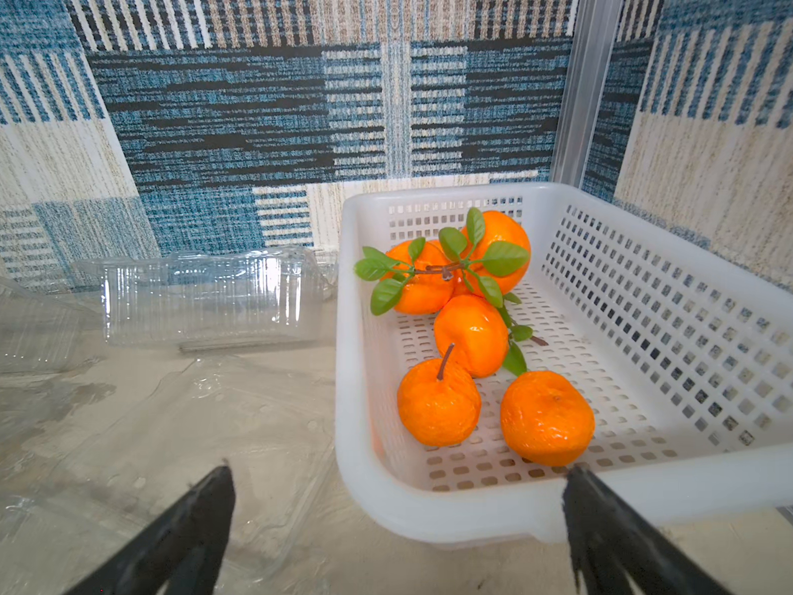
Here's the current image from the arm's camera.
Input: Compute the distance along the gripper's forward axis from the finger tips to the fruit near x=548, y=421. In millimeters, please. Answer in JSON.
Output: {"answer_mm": 92}
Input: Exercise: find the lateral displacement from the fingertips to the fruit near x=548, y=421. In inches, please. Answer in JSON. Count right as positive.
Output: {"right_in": 3.5}
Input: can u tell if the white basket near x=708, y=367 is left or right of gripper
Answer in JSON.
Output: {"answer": "right"}
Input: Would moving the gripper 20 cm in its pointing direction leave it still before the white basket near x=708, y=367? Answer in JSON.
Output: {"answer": false}
